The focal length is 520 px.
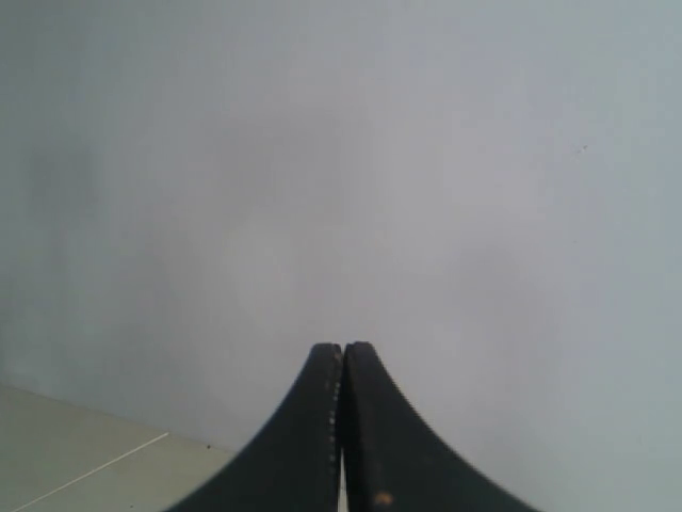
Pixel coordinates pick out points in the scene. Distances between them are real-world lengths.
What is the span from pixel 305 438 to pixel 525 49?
1.784 ft

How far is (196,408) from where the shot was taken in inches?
32.67

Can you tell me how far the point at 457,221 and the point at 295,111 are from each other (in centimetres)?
24.4

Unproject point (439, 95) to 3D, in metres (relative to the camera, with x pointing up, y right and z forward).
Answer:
(0.156, 0.111, 0.581)

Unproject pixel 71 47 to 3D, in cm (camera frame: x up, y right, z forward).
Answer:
(28.7, -40.5, 80.3)

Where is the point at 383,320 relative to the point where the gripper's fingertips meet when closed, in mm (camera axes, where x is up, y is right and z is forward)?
(-73, 56, 539)

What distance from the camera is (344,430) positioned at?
0.10 meters

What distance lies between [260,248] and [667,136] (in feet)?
1.59

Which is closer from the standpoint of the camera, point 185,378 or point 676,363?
point 676,363

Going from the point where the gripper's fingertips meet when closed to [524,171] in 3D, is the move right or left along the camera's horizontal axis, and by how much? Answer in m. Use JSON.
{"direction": "right", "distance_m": 0.197}

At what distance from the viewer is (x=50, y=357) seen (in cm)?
96.8

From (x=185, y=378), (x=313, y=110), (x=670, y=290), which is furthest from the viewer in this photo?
(x=185, y=378)

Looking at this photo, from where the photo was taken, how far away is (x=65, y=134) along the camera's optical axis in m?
0.84

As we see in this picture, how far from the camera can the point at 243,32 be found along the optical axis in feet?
2.21

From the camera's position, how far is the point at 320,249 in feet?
2.23

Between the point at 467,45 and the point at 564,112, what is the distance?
0.402ft

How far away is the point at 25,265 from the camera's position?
37.46 inches

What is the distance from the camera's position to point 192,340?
80.8cm

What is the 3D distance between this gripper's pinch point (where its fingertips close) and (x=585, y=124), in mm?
495

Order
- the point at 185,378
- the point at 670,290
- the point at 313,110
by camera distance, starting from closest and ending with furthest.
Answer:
1. the point at 670,290
2. the point at 313,110
3. the point at 185,378

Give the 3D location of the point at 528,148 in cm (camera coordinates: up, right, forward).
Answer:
(9.2, 19.7, 55.2)

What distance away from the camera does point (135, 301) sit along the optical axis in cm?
84.6

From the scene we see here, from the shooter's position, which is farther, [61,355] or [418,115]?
[61,355]

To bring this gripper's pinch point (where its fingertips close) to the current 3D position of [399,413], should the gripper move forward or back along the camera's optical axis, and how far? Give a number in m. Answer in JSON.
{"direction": "back", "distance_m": 0.034}

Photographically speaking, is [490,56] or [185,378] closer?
[490,56]

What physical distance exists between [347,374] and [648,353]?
548mm

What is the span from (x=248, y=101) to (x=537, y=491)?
0.59m
